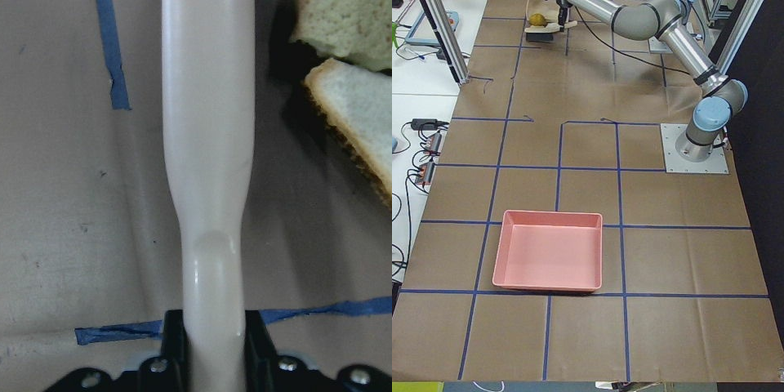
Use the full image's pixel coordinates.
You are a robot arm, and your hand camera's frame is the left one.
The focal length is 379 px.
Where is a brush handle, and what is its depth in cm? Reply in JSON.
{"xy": [210, 163], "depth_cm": 13.9}
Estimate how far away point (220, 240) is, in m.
0.139
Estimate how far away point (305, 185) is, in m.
0.217
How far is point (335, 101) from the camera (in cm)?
19.5
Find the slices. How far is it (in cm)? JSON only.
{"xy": [390, 156], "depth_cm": 19.3}
